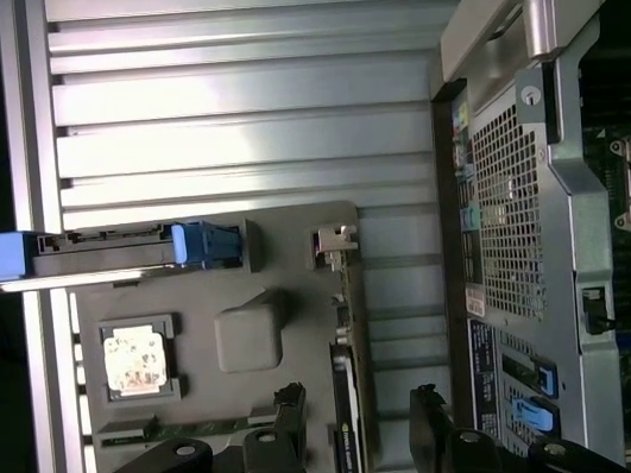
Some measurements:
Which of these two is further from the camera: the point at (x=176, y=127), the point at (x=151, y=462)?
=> The point at (x=176, y=127) lies farther out.
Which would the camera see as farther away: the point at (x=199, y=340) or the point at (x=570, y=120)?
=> the point at (x=199, y=340)
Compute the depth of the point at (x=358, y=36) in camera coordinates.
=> The depth is 36.3 cm.
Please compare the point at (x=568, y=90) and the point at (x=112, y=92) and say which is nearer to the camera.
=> That's the point at (x=568, y=90).
